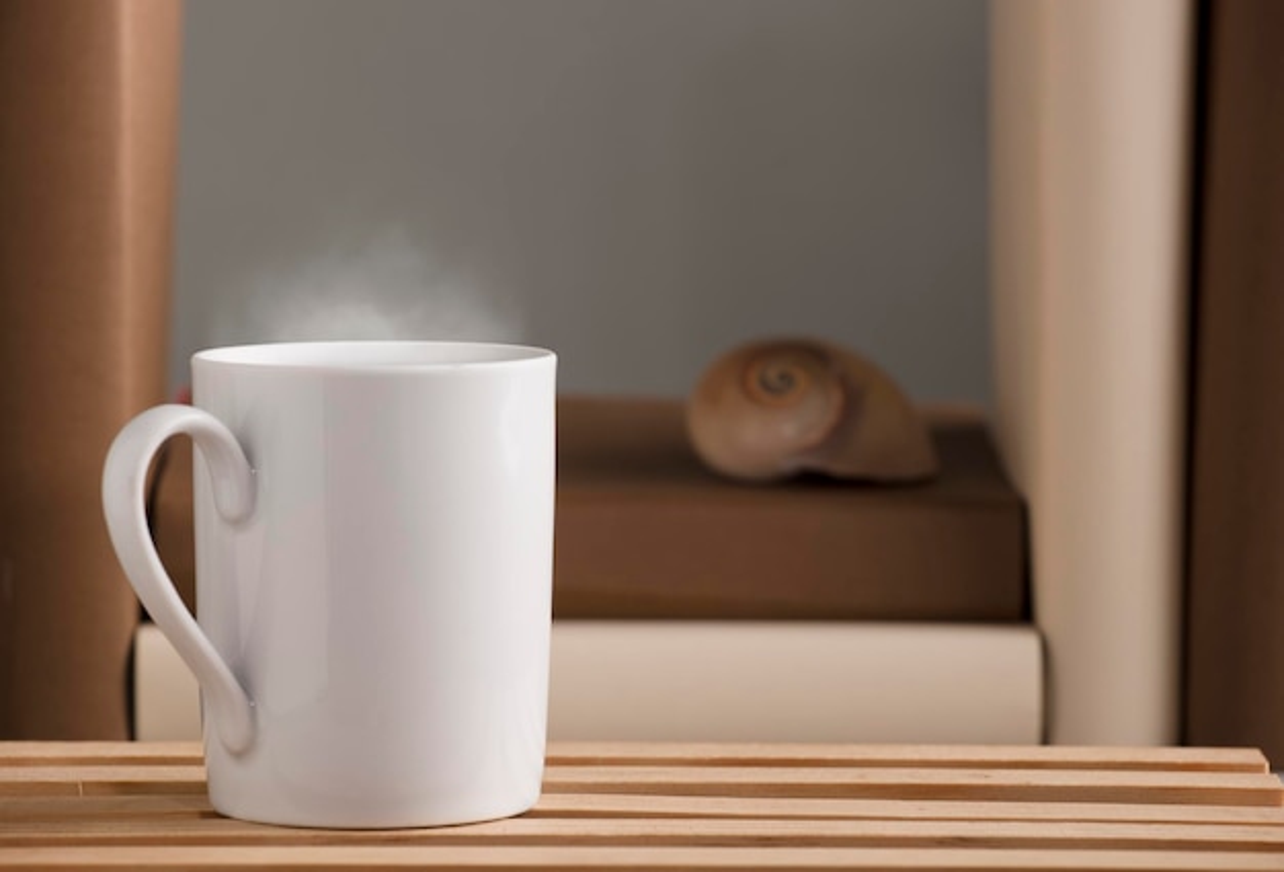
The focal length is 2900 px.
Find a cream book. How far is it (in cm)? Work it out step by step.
Position in the image: (737, 682)
Edge pixels: (140, 688), (1038, 682)
Size in the image = √((1038 - 140)² + (688 - 682)²) = 898 px
Actual size ≈ 24.6 cm
Depth = focal length × actual size / size in the image = 2900 × 24.6 / 898 = 79.4 cm
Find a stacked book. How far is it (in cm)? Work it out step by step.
Position in the image: (745, 596)
Edge pixels: (179, 583), (1028, 602)
Size in the image = √((1028 - 179)² + (602 - 583)²) = 849 px
Actual size ≈ 23.8 cm
Depth = focal length × actual size / size in the image = 2900 × 23.8 / 849 = 81.3 cm
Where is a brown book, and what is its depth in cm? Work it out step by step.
Position in the image: (745, 528)
Edge pixels: (161, 497), (1022, 546)
Size in the image = √((1022 - 161)² + (546 - 497)²) = 862 px
Actual size ≈ 24.2 cm
Depth = focal length × actual size / size in the image = 2900 × 24.2 / 862 = 81.4 cm
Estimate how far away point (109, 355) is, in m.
0.784
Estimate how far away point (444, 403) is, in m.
0.514
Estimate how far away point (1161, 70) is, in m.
0.775
